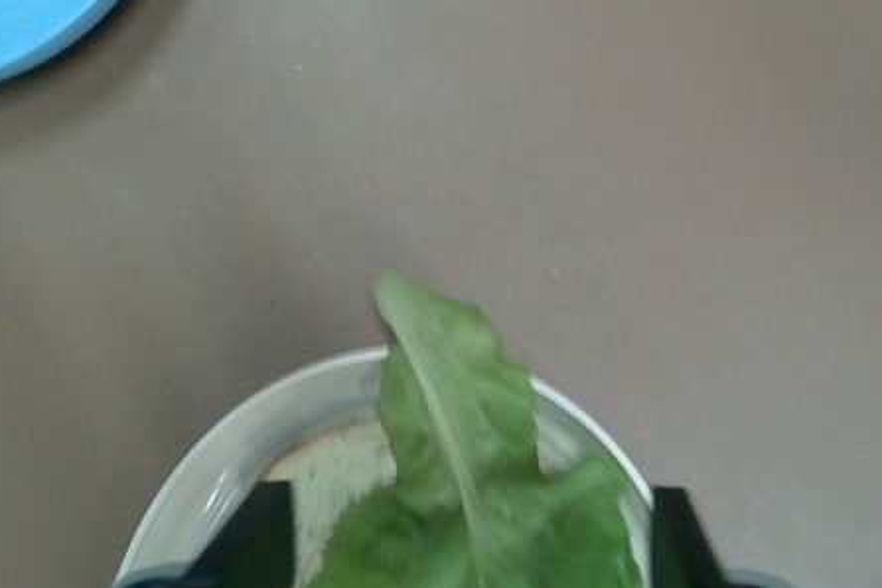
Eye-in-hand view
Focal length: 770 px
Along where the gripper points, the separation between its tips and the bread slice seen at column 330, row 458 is 4.5 in.
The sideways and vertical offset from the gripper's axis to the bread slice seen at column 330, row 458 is 2.4 in to the left and 1.3 in down.
